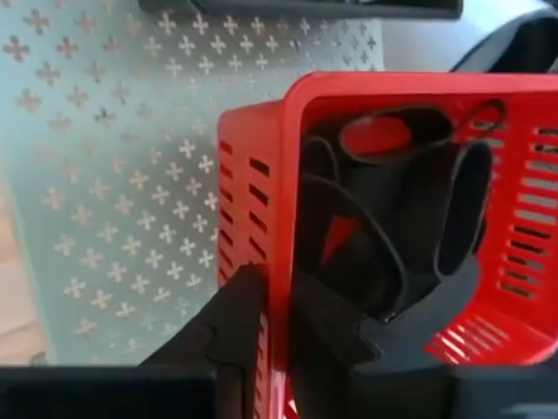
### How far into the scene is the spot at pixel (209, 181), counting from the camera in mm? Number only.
173

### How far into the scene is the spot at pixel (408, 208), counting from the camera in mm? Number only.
140

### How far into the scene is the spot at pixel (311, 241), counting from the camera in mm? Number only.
130

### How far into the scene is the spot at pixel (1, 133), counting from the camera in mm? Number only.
118

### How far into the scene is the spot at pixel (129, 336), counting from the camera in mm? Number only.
153

